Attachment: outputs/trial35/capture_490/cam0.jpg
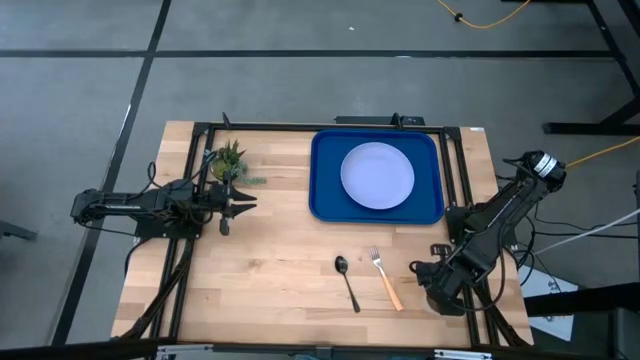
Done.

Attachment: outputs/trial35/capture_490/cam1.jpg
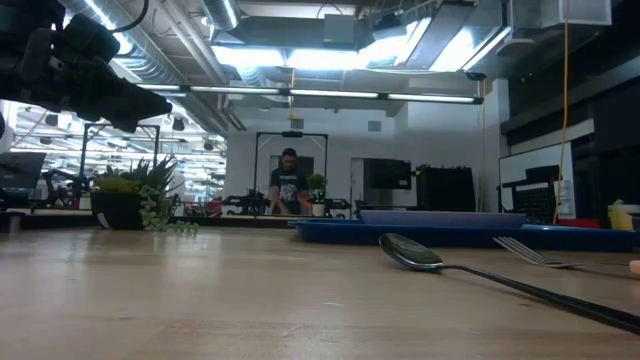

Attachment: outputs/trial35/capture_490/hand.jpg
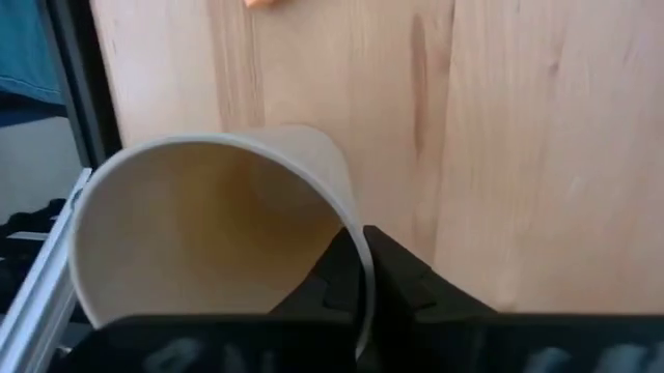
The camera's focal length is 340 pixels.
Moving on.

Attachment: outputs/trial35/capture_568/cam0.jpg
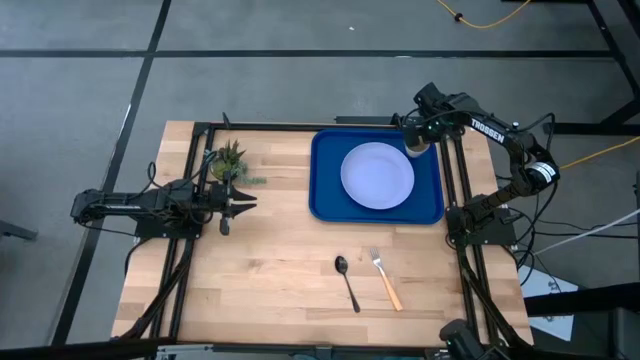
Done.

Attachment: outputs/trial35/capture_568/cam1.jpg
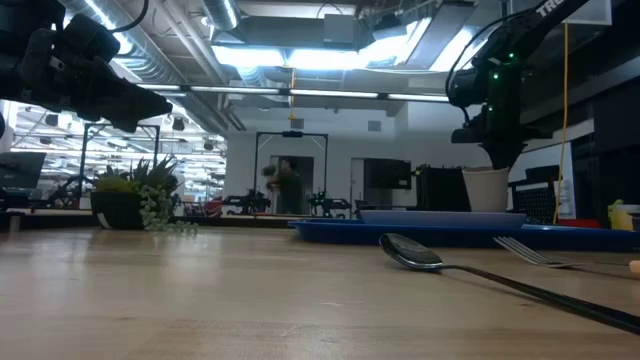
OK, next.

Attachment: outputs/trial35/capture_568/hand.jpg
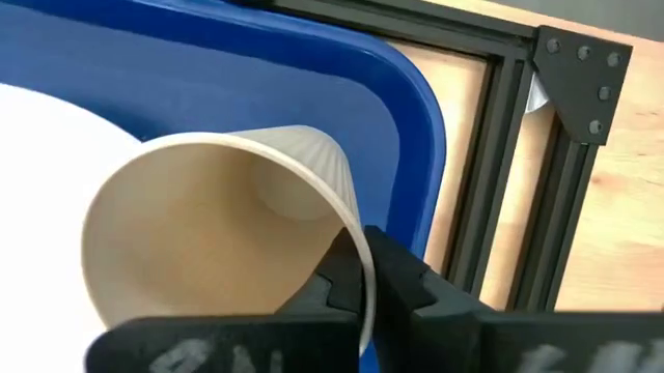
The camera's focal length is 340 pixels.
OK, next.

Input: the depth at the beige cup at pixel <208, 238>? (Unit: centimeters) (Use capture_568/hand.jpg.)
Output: Around 13.9 centimeters
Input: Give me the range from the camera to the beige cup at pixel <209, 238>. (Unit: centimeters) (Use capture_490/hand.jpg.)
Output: Around 14.1 centimeters
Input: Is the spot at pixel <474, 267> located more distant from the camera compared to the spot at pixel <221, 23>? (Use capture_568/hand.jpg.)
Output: Yes
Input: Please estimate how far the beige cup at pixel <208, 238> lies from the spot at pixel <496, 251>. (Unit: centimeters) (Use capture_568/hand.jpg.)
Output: Around 19.3 centimeters
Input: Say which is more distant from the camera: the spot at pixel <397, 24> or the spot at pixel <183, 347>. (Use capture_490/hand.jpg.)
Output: The spot at pixel <397, 24>
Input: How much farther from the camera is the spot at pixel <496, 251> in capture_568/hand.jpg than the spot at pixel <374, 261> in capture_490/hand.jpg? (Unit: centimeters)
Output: 15.2 centimeters
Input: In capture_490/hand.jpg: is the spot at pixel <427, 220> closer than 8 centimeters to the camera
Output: No
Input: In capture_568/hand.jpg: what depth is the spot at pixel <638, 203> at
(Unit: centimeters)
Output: Around 24.2 centimeters
